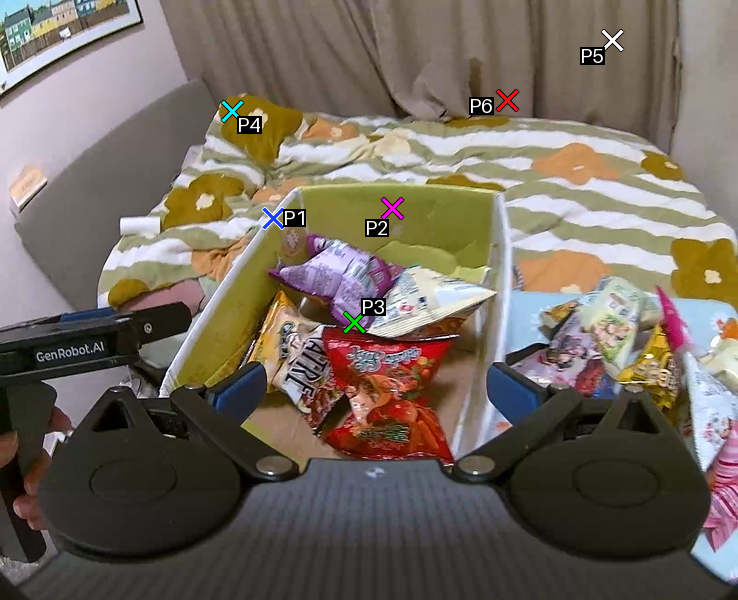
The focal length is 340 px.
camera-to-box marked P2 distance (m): 0.393
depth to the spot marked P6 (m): 1.122
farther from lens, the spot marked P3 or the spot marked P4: spot marked P4
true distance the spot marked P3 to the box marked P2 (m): 0.142
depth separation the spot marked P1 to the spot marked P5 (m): 0.414
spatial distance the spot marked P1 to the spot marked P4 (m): 0.918
